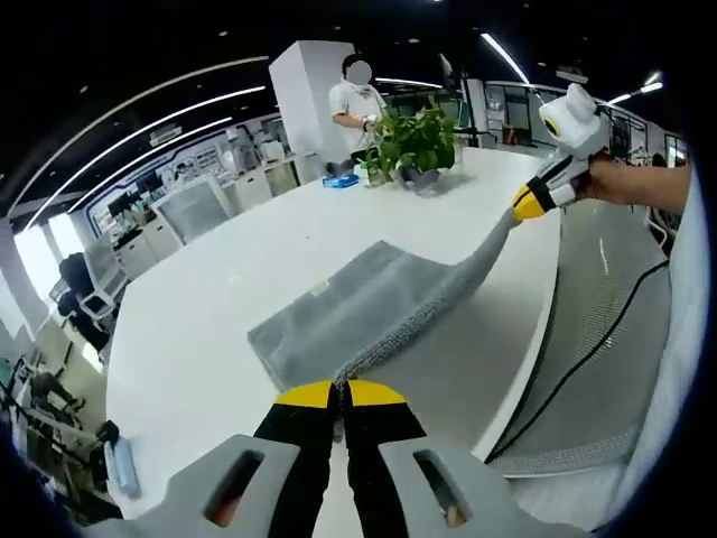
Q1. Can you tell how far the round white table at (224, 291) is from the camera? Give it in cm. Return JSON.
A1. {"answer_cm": 51.4}

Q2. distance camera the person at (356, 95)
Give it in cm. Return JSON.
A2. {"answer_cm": 152.8}

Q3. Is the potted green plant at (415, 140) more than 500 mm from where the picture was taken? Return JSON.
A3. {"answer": true}

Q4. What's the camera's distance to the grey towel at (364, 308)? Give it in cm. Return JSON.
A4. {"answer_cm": 37.2}

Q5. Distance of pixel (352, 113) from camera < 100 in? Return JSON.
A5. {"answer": true}

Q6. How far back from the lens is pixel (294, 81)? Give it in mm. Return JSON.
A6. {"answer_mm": 2693}

